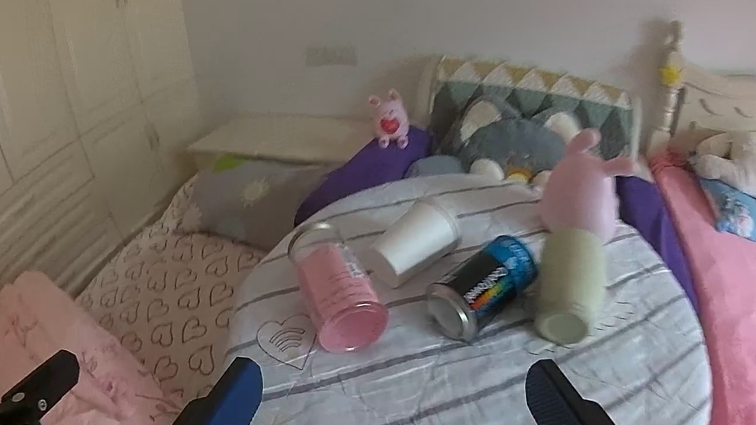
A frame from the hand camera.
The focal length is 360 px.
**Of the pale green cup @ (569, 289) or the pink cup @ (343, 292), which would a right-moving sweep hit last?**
The pale green cup.

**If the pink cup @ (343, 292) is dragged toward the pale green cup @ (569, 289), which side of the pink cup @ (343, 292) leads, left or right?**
Right.

